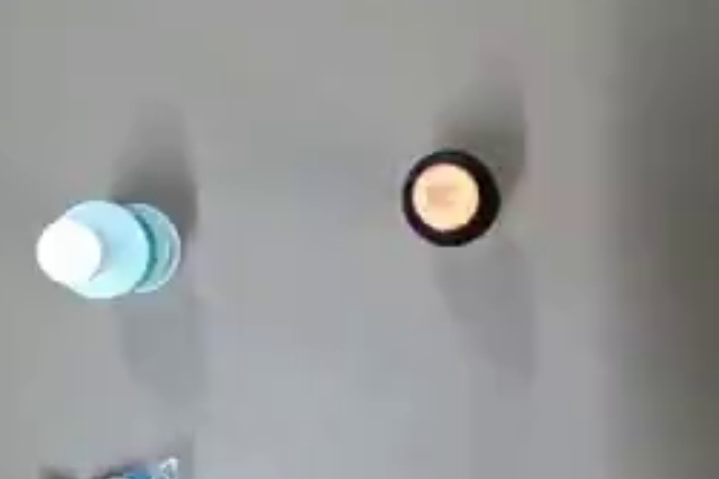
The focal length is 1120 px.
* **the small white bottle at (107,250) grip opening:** 44 mm
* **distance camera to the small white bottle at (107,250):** 506 mm
